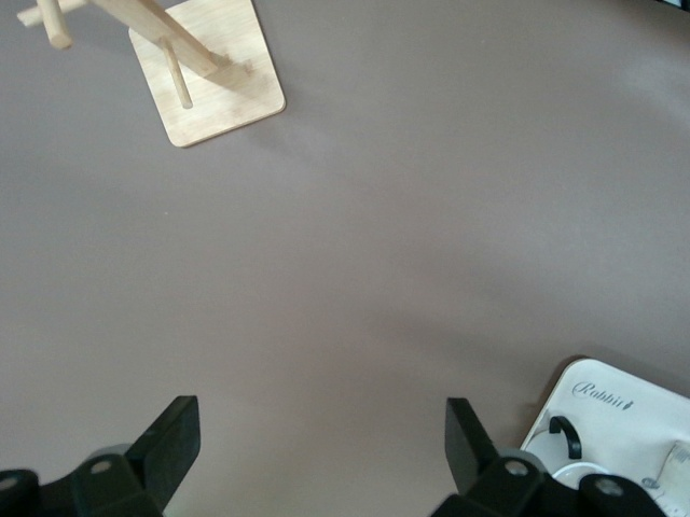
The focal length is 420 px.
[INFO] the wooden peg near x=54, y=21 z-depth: 0.22 metres
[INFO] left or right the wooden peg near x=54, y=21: Left
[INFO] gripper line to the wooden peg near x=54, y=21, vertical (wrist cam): Up 0.19 metres
